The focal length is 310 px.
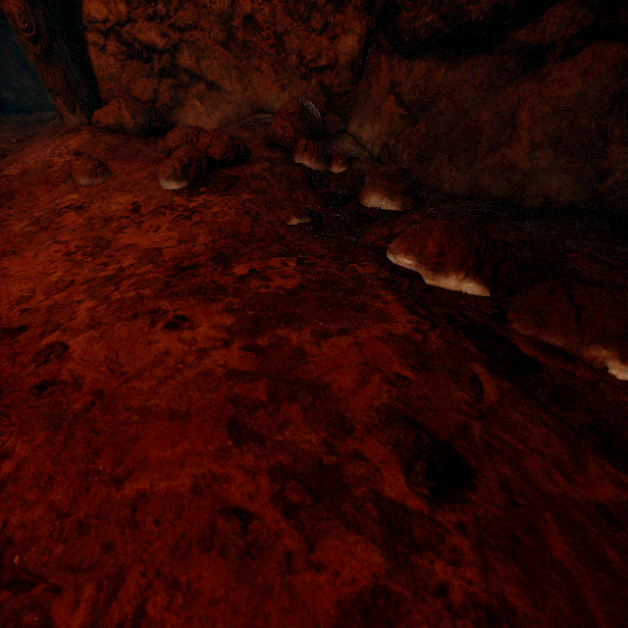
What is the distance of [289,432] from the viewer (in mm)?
487

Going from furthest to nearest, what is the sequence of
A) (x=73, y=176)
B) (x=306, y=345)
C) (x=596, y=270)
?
(x=73, y=176), (x=596, y=270), (x=306, y=345)

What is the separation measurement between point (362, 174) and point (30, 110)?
199 inches

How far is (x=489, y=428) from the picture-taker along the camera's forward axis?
52 cm

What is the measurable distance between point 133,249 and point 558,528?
54.7 inches

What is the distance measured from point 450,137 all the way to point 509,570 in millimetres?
1754

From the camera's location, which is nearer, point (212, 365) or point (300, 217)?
point (212, 365)

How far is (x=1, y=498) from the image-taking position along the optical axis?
45 cm

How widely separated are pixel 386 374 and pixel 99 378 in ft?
1.84

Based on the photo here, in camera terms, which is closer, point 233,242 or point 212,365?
point 212,365

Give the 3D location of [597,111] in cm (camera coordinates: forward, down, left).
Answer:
(130, -84, -117)

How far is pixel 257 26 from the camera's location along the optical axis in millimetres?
2023

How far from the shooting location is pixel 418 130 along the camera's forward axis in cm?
166

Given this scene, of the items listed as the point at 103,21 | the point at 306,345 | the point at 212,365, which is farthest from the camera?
the point at 103,21

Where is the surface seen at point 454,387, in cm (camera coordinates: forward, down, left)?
(60, 14, -27)

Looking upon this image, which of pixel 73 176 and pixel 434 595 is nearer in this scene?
pixel 434 595

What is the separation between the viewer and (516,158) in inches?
58.1

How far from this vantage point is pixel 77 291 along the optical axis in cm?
97

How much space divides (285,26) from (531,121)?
1577 millimetres

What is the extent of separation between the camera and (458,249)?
0.87 meters

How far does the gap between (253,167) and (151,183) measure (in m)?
0.54

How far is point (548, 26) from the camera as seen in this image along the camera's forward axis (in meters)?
1.27

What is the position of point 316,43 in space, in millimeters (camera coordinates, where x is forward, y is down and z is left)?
(1932, -1663, -15)
